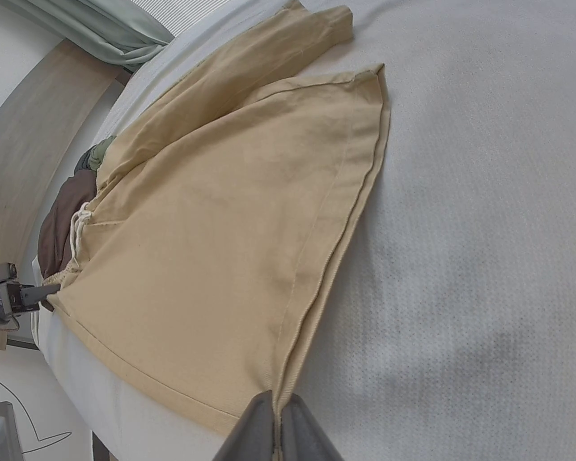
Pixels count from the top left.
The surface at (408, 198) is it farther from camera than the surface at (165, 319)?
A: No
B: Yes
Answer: A: No
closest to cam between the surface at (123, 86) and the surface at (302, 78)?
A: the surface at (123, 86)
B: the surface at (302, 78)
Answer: B: the surface at (302, 78)
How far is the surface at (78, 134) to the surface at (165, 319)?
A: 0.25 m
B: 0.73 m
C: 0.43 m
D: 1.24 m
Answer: D: 1.24 m
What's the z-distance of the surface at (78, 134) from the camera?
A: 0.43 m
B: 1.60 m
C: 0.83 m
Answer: C: 0.83 m
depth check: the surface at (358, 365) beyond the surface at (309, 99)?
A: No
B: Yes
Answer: A: No
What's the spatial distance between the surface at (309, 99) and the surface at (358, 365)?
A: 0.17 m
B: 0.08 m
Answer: A: 0.17 m
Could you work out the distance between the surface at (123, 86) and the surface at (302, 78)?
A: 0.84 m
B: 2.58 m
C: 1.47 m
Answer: C: 1.47 m
